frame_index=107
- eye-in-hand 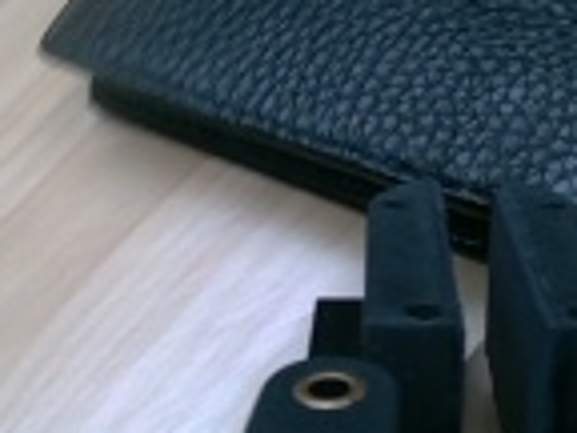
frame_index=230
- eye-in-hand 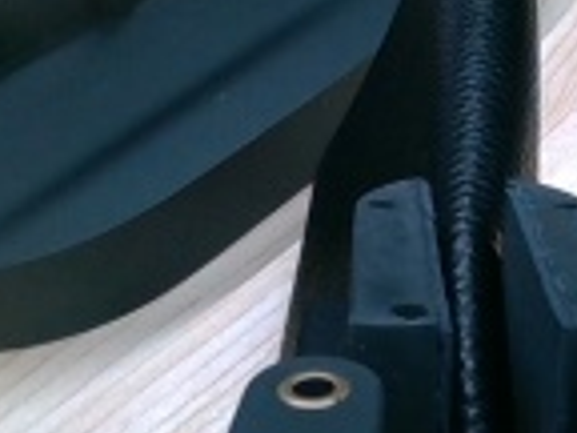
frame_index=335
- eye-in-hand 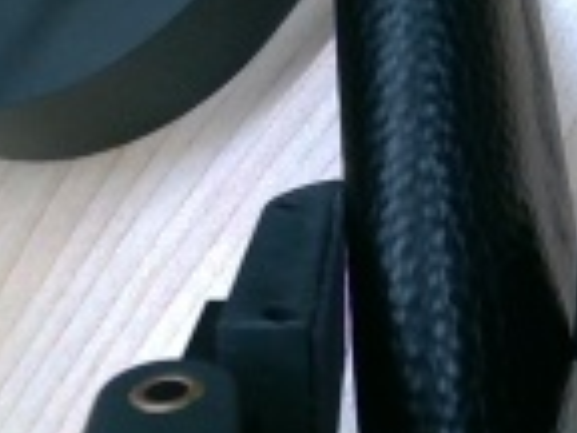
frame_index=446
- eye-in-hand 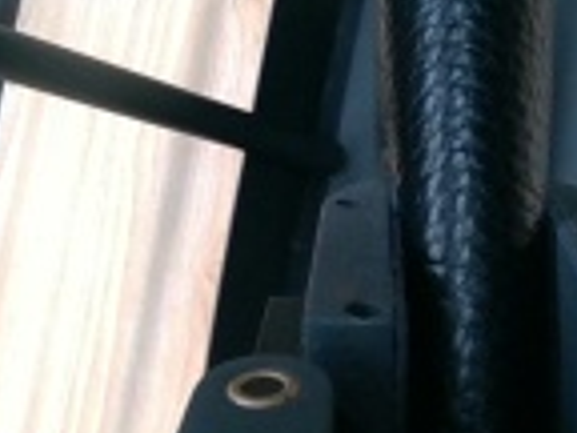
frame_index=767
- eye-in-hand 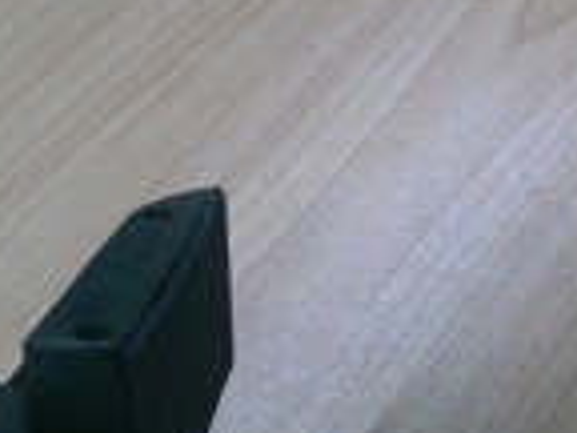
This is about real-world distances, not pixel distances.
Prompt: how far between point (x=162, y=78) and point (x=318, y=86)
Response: Around 3.1 cm.

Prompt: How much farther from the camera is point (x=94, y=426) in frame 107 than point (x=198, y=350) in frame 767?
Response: 3.5 cm.

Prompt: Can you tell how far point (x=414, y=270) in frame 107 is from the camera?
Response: Around 8.0 cm.

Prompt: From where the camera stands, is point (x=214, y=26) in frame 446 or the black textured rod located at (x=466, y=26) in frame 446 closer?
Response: The black textured rod located at (x=466, y=26) in frame 446.

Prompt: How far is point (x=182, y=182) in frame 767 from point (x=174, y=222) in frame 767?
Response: Around 6.4 cm.

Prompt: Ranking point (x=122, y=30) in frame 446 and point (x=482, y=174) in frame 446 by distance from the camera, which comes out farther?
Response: Point (x=122, y=30) in frame 446.

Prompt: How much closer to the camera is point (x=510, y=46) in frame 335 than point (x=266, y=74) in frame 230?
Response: 22.0 cm.

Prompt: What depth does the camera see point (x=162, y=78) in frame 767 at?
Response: Around 17.0 cm.

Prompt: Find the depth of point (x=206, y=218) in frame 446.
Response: Around 33.4 cm.

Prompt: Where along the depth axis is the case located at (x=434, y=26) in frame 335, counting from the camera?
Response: Around 9.7 cm.

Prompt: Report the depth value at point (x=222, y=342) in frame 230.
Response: Around 23.4 cm.

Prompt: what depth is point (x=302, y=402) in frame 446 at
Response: Around 7.1 cm.

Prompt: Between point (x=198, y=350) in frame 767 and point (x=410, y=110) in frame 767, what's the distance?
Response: Around 7.8 cm.

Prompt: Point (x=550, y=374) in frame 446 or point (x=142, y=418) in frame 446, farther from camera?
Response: Point (x=142, y=418) in frame 446.

